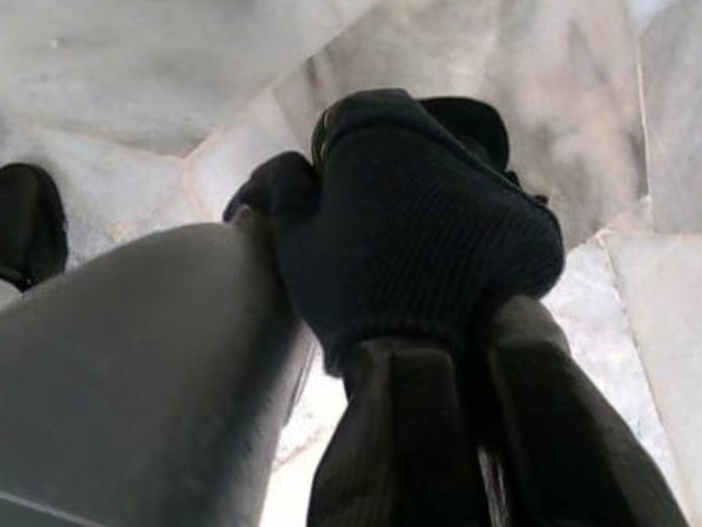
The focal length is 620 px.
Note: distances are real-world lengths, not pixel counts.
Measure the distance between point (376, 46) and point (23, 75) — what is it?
0.334 metres

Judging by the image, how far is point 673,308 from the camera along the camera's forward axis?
2.039ft

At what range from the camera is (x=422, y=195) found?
3.81 inches

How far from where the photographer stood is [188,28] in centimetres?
58.5

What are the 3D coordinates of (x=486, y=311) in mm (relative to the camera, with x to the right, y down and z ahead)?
(18, 6, 81)

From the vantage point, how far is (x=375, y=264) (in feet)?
0.289

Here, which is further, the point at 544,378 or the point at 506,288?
the point at 506,288

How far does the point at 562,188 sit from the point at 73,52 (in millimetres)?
482

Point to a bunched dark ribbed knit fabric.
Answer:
[416, 218]

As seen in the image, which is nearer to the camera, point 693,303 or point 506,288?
point 506,288

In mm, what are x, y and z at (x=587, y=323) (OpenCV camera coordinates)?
(240, 61, 624)

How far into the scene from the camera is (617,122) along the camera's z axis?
59.4cm

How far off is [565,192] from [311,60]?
27.6 cm

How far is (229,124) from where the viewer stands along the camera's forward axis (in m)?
0.598

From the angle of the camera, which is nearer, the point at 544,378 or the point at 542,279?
the point at 544,378

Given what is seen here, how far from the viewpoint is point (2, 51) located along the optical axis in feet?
1.926

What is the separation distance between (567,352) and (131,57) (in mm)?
599

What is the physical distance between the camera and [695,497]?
65.4 centimetres
